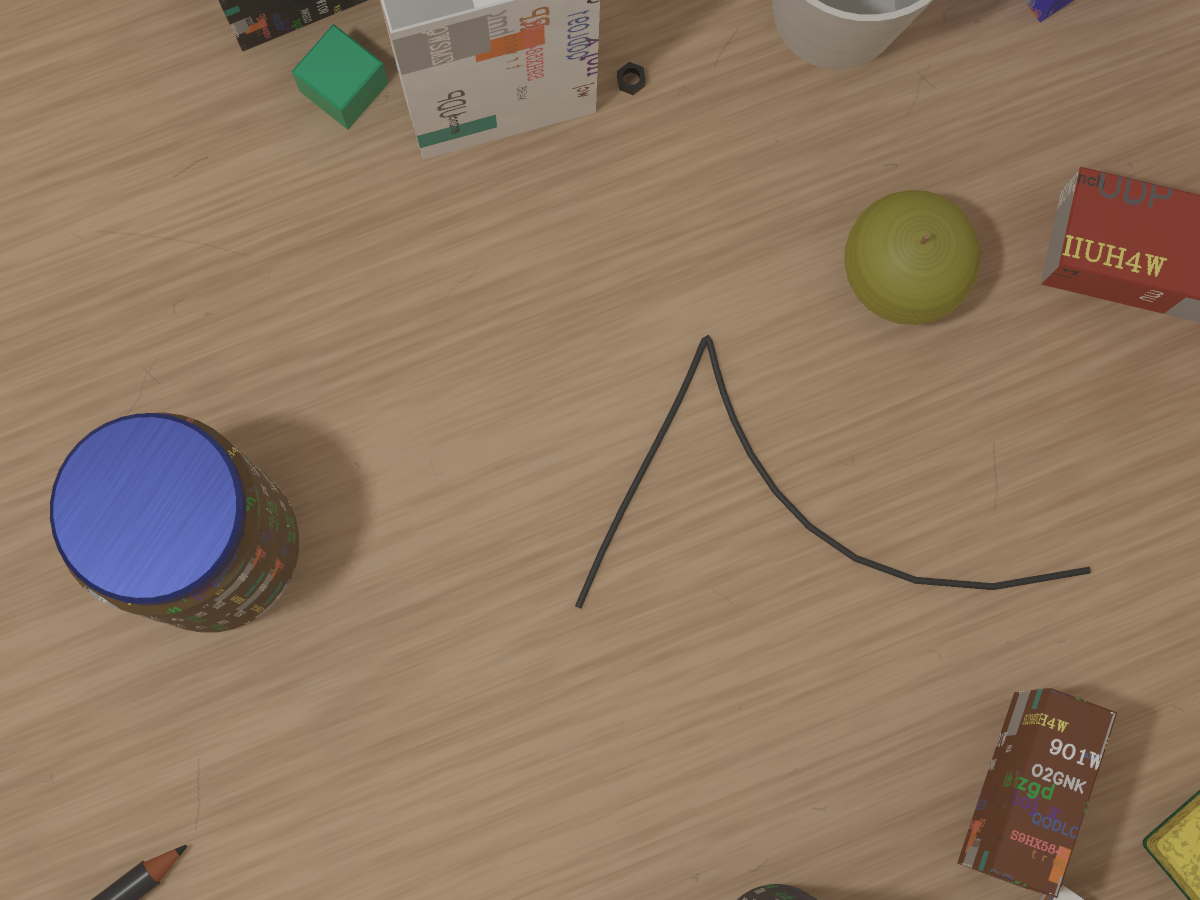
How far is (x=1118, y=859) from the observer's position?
2.947 feet

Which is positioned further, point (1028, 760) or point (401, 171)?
point (401, 171)

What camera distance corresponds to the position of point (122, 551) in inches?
30.11

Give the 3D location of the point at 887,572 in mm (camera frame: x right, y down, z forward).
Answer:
(133, 57, 914)

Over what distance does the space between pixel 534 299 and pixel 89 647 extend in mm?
262

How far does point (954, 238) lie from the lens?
2.902ft

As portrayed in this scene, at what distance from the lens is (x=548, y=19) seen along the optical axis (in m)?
0.81

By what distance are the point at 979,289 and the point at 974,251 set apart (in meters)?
0.05

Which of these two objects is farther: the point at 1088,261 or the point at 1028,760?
the point at 1088,261

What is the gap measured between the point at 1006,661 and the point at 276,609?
0.34 metres

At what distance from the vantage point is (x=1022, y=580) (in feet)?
3.00

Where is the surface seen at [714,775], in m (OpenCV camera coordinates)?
(0.052, 0.149, 0.901)

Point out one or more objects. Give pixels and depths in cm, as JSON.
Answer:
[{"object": "nut", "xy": [631, 69], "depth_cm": 94.6}, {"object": "box", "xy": [1037, 789], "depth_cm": 83.2}]

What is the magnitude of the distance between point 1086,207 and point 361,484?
0.36 metres

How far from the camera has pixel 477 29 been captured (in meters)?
0.80

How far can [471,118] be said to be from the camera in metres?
0.90

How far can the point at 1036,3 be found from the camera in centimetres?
94.7
